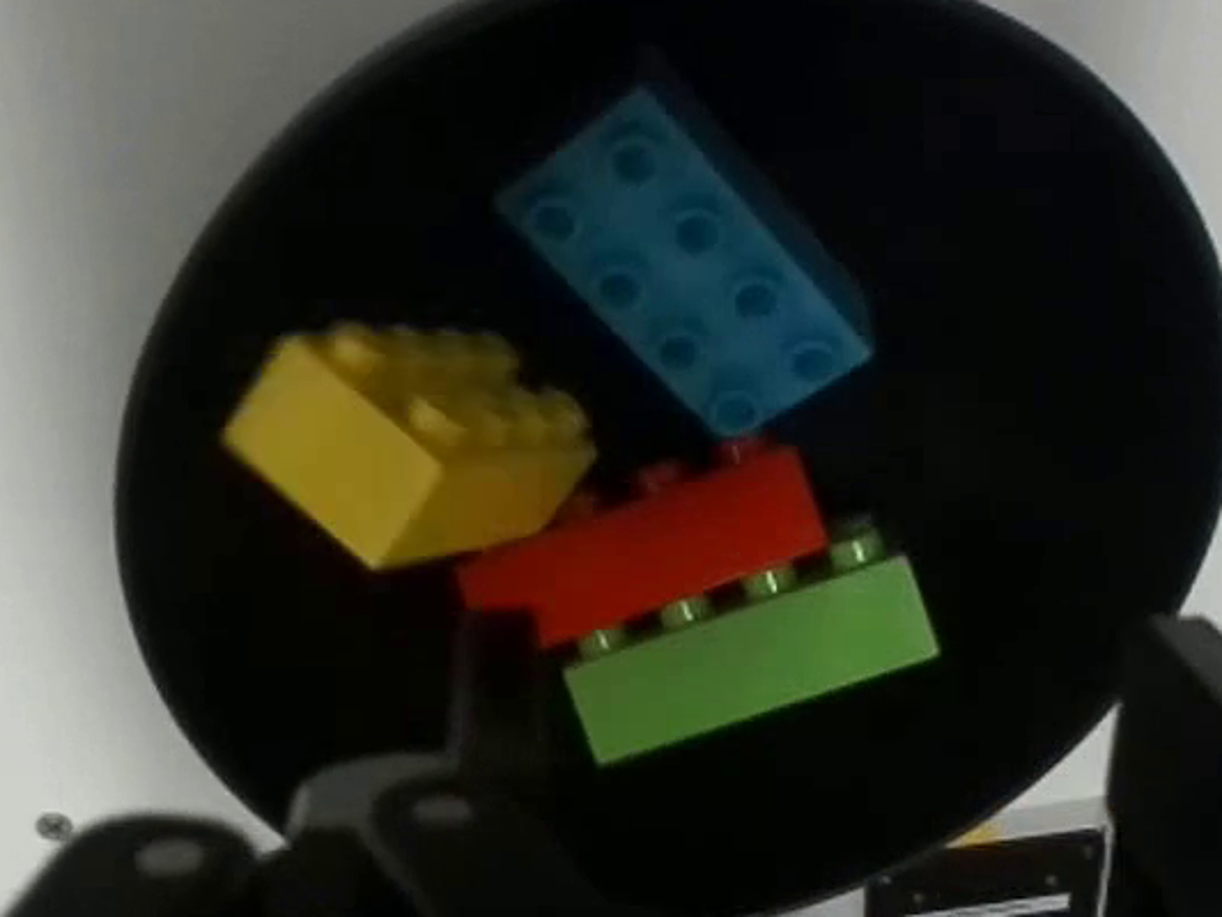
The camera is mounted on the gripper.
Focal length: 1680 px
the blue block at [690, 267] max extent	6 cm
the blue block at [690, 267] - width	3 cm
